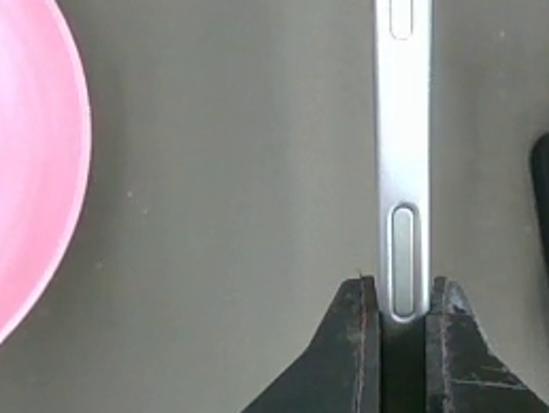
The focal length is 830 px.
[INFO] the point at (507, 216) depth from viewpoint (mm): 351
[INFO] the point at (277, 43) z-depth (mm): 344
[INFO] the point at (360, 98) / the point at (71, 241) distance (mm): 127
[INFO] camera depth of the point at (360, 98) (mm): 347
